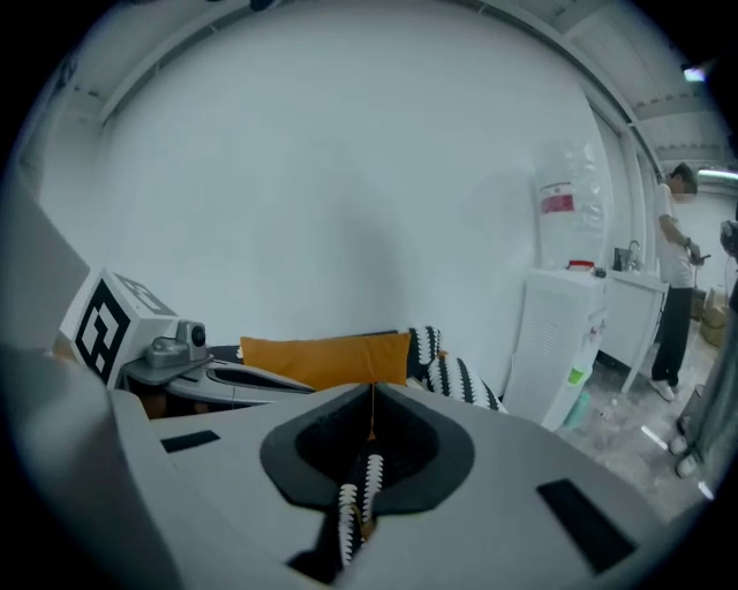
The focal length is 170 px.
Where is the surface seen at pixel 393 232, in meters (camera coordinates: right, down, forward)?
(0.070, -0.226, 0.570)

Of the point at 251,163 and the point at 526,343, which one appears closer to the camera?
the point at 251,163

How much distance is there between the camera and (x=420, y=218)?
1.832ft

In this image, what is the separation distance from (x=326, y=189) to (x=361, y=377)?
61.4 cm

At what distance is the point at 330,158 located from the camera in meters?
0.489

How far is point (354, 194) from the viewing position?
1.739ft

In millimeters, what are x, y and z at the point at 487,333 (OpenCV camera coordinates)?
(508, 158, 688)

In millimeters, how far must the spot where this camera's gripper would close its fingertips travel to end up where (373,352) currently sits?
411

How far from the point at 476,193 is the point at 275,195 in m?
0.730

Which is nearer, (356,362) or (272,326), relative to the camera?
(356,362)

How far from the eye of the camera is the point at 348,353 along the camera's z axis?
497 mm

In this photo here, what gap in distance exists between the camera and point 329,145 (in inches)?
18.67

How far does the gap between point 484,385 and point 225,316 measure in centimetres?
101.4

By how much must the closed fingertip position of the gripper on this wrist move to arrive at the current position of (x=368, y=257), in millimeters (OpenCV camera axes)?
(-9, -194, 486)

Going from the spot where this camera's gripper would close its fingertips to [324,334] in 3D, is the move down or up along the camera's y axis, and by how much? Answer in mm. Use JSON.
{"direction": "down", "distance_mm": 91}

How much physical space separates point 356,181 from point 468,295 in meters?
0.590

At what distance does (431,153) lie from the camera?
490mm

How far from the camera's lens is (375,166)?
19.83 inches

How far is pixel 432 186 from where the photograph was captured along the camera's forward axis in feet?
1.725

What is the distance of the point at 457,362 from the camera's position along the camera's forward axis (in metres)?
0.550

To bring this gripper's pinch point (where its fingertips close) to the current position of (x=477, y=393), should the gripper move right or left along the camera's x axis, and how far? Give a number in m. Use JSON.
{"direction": "right", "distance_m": 0.297}

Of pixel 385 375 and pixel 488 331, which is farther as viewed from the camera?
pixel 488 331

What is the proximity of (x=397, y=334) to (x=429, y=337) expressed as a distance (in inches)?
7.06

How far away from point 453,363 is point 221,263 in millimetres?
961

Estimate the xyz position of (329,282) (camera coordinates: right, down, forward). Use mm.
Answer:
(-158, -55, 612)
